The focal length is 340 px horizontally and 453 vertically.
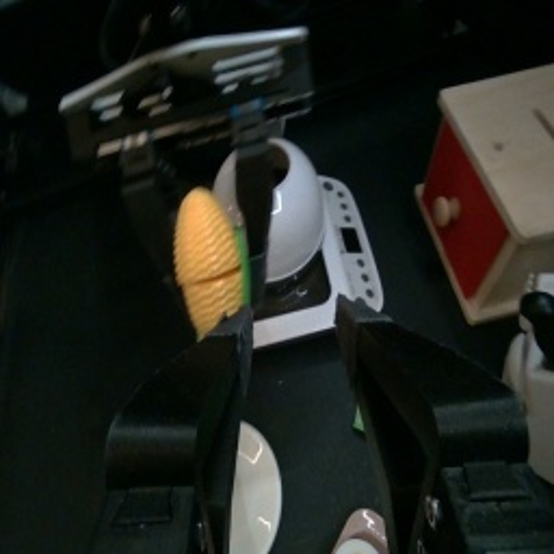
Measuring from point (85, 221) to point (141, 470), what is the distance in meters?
0.513

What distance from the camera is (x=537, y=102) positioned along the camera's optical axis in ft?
1.129

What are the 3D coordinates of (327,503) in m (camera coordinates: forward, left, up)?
(0.281, -0.043, -0.140)

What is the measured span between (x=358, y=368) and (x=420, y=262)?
0.983ft

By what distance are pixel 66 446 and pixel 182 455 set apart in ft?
1.116

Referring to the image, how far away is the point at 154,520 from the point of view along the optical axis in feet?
0.219

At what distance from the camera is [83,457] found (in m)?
0.327

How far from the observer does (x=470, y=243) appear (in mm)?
337

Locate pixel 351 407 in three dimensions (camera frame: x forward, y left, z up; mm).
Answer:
(317, -71, -91)

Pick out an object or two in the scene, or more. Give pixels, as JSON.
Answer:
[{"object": "corn", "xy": [206, 260]}]

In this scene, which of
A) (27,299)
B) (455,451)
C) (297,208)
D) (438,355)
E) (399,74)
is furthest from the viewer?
(399,74)

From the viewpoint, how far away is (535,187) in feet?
0.959

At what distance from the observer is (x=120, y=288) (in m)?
0.428

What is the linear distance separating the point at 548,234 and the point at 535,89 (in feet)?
0.498

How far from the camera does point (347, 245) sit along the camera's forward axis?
0.387 m

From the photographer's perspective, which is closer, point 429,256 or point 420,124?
point 429,256

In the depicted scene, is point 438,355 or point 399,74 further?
point 399,74

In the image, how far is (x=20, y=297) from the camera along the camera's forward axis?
17.51 inches
